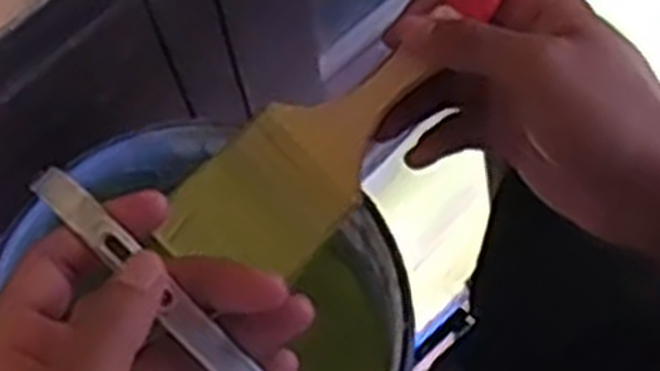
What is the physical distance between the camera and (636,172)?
0.426 m

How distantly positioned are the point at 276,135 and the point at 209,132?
61 millimetres

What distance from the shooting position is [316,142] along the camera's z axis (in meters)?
0.459

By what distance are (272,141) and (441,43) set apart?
3.27 inches

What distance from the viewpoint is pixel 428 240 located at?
134.9 cm

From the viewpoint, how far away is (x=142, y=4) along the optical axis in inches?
18.86

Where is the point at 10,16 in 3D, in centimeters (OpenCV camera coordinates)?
(-11.8, -6.3, 40.6)

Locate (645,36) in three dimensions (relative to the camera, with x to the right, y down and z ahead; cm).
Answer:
(71.5, -33.9, 248.1)

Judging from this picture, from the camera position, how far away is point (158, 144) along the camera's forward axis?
19.57 inches

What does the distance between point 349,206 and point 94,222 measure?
0.420 feet

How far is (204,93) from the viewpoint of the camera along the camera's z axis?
1.960 feet

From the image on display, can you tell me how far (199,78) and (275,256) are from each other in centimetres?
15.9

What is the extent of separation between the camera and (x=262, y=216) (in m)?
0.457

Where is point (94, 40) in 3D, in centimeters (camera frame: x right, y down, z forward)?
(-10.3, -6.3, 47.9)

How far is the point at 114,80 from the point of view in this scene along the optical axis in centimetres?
51.1

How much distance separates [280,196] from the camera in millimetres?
458

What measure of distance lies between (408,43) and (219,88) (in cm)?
18.6
